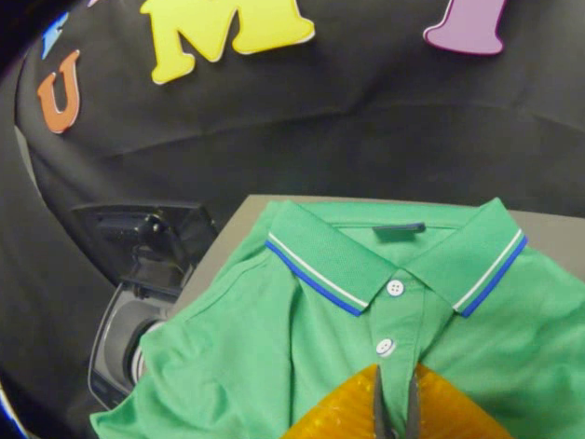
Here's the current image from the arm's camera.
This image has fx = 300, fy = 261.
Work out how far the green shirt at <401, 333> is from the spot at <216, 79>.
About 62.0 cm.
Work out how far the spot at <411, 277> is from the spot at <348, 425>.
About 9.5 cm.
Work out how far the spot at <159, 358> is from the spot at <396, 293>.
About 15.7 cm.
